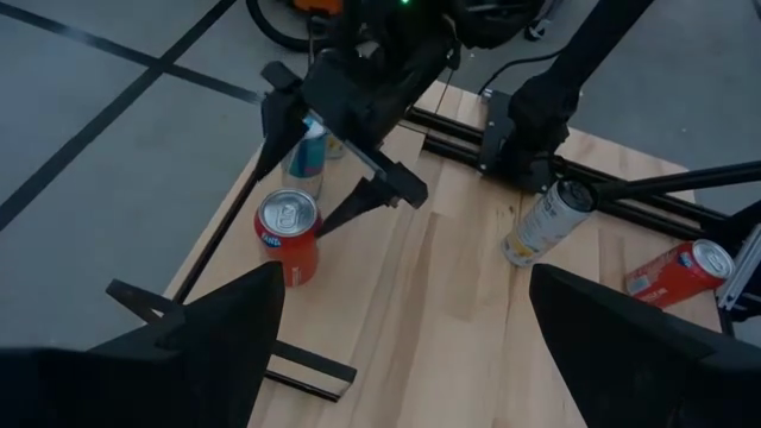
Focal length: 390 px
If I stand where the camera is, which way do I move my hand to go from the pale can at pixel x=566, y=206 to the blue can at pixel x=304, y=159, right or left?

left

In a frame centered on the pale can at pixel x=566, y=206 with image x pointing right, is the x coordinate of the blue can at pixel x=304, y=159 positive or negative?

negative

